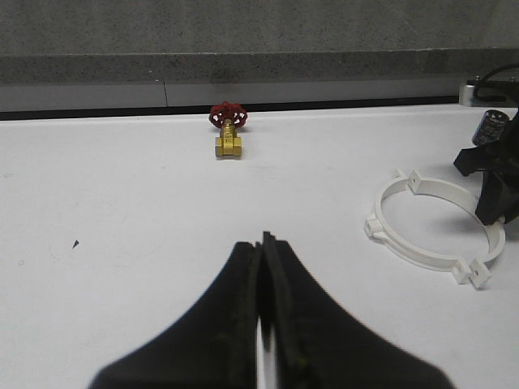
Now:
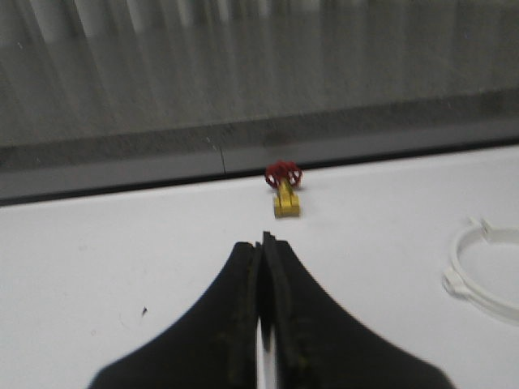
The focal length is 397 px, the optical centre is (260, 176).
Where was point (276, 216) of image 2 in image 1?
[217, 157]
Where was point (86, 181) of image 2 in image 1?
[13, 104]
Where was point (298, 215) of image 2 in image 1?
[239, 156]
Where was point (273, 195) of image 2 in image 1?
[216, 135]
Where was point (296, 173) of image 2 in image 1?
[241, 115]
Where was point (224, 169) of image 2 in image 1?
[166, 103]
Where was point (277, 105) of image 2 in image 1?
[227, 41]
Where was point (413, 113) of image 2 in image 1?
[362, 63]
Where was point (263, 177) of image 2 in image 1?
[206, 116]
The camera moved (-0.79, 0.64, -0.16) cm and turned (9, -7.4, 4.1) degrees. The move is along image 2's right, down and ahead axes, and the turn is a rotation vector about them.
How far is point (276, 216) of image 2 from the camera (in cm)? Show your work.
In image 1: (217, 157)
Lens distortion: small
With the camera's turn undone = (217, 157) rotated by (-9, 7.4, -4.1) degrees = (269, 221)
Disparity in x = 269 - 276 = -7 px, too small to triangulate
Depth by eye ≈ 52.6 cm
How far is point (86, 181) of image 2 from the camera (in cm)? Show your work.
In image 1: (13, 104)
Lens distortion: small
With the camera's turn undone = (13, 104) rotated by (-9, 7.4, -4.1) degrees = (80, 184)
Disparity in x = 80 - 86 = -6 px, too small to triangulate
Depth by eye ≈ 60.6 cm
